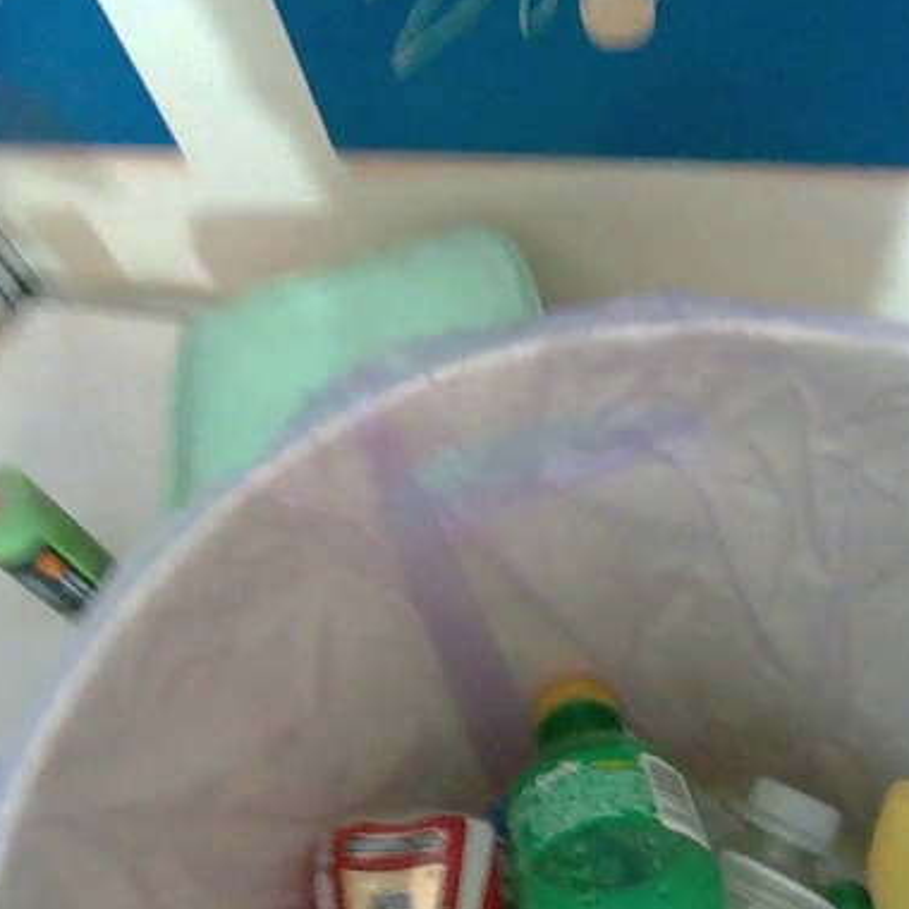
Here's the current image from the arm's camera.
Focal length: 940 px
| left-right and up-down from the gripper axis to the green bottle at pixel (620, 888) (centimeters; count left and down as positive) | (-6, 15) |
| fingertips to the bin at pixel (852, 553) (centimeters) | 20 |
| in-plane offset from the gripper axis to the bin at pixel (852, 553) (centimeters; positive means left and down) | (-12, 6) |
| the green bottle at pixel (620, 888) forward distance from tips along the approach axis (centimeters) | 12 |
